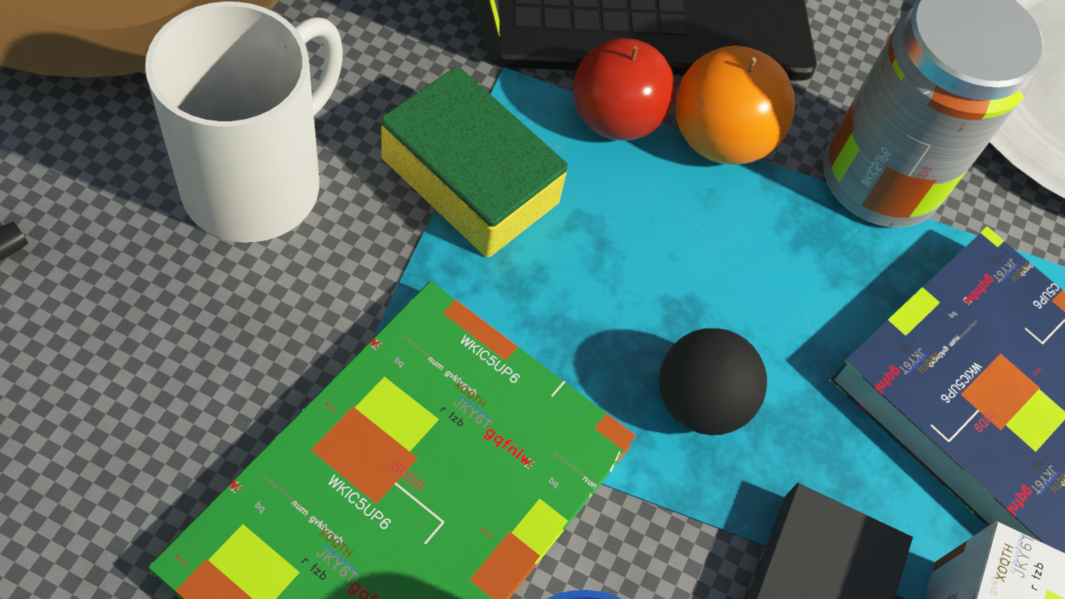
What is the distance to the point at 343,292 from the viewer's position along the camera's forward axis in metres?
0.650

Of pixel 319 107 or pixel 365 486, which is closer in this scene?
pixel 365 486

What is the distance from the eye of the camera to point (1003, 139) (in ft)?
2.410

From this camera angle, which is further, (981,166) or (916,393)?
(981,166)

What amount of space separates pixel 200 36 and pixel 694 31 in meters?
0.317

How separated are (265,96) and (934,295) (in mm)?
397

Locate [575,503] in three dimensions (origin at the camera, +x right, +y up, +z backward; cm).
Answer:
(2.2, -10.3, -58.7)

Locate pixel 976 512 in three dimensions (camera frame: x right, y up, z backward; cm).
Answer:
(23.9, -11.5, -62.6)

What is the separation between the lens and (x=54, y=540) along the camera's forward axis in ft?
1.862

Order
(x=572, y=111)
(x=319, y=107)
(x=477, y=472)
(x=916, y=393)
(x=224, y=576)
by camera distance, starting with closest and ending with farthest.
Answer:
(x=224, y=576), (x=477, y=472), (x=916, y=393), (x=319, y=107), (x=572, y=111)

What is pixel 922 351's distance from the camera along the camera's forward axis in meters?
0.641

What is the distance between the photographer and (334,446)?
587 mm

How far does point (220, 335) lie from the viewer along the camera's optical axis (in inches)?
24.76

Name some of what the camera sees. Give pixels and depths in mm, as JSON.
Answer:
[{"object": "book", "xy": [407, 475], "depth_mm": 584}, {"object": "sponge", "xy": [473, 160], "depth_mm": 651}]

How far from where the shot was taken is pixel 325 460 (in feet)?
1.913

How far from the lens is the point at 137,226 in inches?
25.78

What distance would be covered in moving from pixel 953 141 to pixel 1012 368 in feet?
0.428

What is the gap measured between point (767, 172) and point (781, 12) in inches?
4.92
